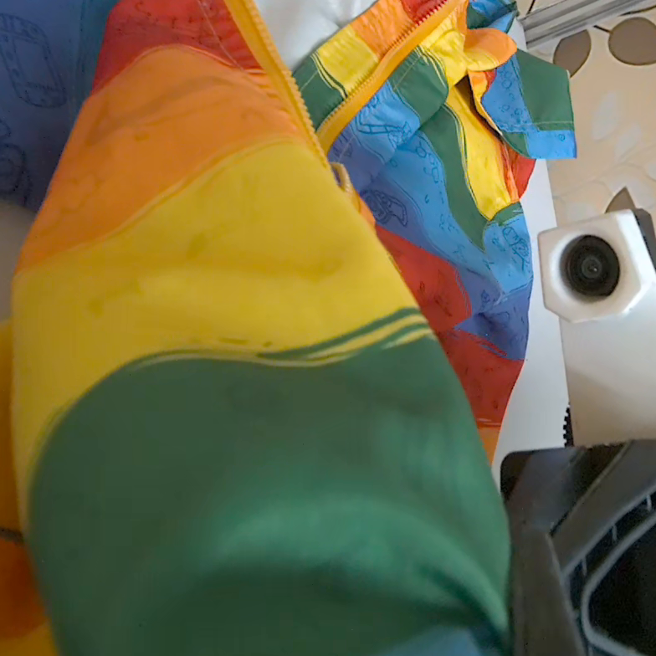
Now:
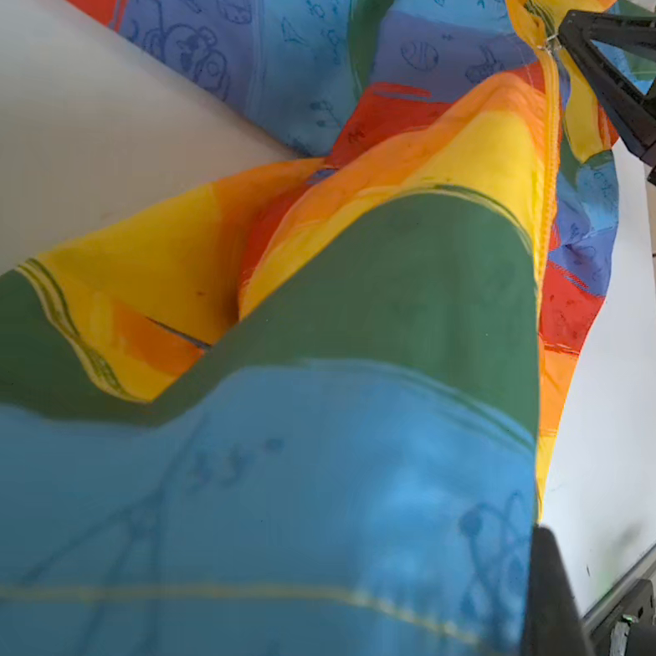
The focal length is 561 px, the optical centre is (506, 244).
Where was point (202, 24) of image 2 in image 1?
out of view
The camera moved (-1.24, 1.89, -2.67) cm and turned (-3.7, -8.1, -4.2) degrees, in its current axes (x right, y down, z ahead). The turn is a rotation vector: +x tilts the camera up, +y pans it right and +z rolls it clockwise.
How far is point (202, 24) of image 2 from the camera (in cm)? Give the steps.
Match in image 1: out of view, so can't triangulate
Depth by eye ≈ 21.5 cm
